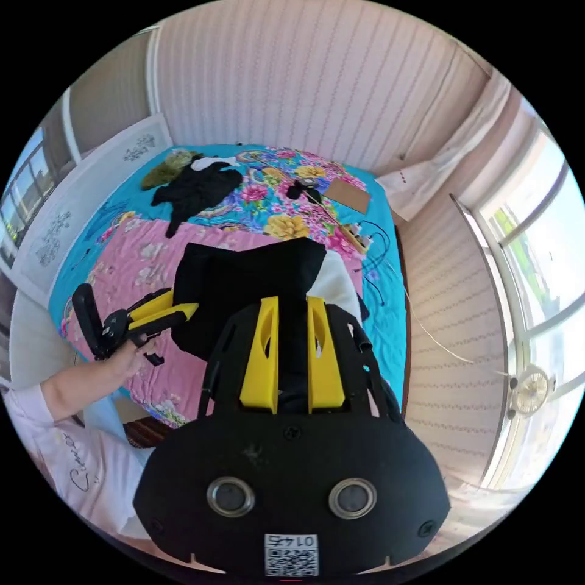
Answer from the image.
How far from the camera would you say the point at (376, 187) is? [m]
1.236
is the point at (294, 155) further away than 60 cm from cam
Yes.
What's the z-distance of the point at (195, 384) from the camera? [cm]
56.2
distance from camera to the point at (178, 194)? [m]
0.866
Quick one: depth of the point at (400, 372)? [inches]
27.3
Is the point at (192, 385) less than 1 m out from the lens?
Yes.
